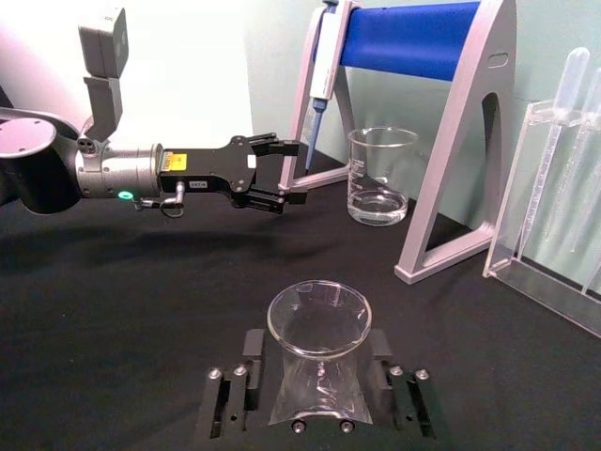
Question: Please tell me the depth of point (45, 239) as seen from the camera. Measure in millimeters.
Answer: 517 millimeters

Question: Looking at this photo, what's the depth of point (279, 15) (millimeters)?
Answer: 785 millimeters

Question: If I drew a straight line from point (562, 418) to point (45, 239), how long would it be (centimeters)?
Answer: 61.4 centimeters

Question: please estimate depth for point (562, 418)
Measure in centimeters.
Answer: 26.5 centimeters

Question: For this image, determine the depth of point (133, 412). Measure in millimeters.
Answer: 280 millimeters

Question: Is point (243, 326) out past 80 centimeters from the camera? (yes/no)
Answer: no

